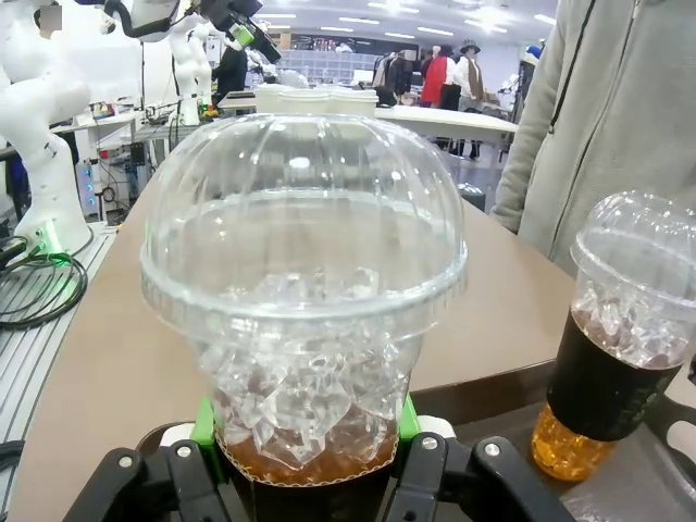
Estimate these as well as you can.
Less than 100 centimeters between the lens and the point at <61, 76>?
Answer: yes
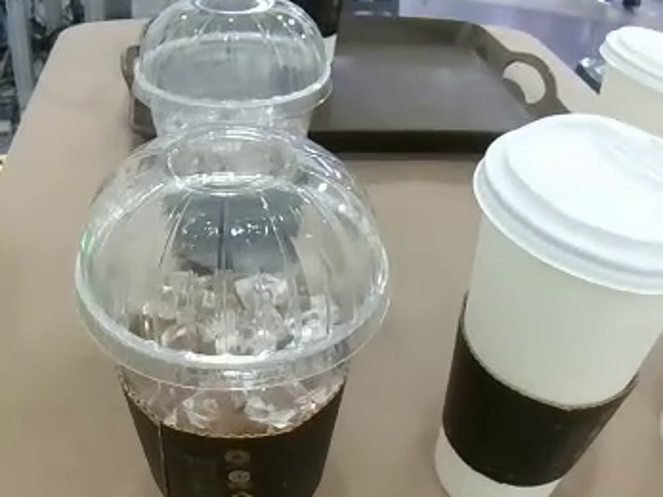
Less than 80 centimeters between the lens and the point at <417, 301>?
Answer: yes
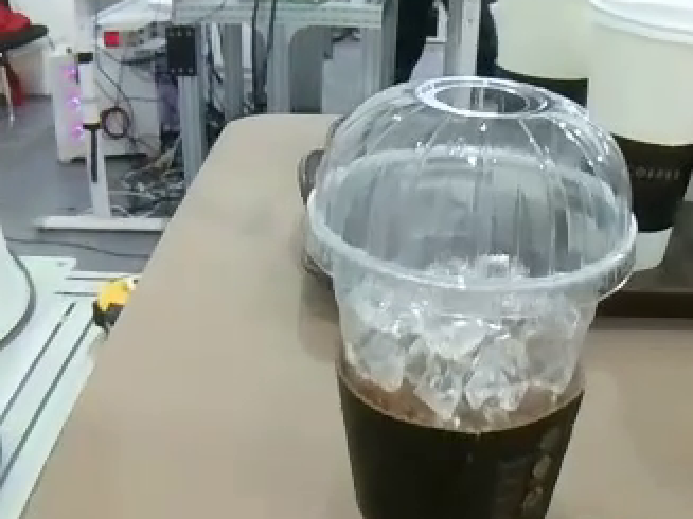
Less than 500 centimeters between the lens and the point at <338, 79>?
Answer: yes
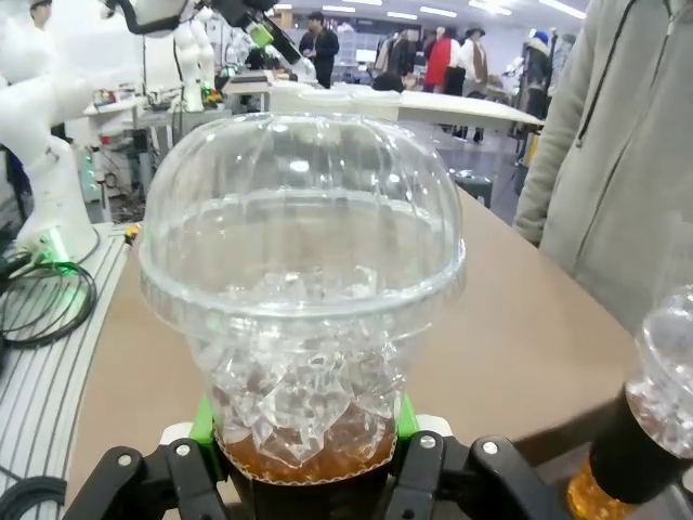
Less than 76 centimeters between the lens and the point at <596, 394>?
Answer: yes
